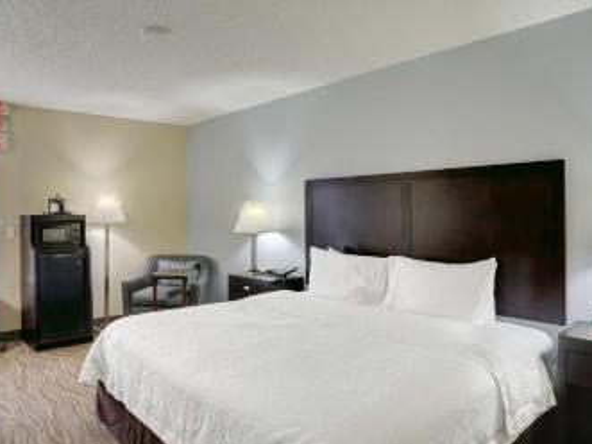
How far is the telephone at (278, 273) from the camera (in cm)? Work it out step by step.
Edges: (262, 273), (297, 269)
Real span across the view ≈ 33.2 cm
Apparent span = √((297 − 262)² + (273 − 269)²) = 35 px
Focal length ≈ 470 px
Distance = focal length × real span / apparent span = 470 × 33.2 / 35 = 445.8 cm
